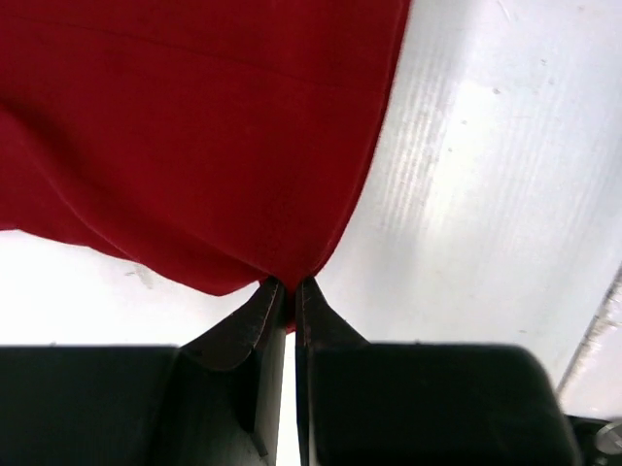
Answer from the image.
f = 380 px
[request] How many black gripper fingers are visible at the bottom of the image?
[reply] Two black gripper fingers are visible.
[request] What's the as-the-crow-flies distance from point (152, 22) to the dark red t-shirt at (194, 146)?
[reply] 5.7 cm
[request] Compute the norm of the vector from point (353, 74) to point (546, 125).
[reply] 10.6 cm
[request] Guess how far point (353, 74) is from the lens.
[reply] 18.1 cm
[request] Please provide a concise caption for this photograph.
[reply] A gripper holds the edge of a dark red fabric over a pale surface.
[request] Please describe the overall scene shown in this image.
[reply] A piece of dark red fabric extends from the upper left of the view across a pale, scuffed surface. At the bottom, two black gripper fingers meet at a corner of the fabric. A small part of a dark object with a metallic detail is visible in the lower right corner.
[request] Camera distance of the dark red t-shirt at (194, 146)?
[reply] 18.8 cm
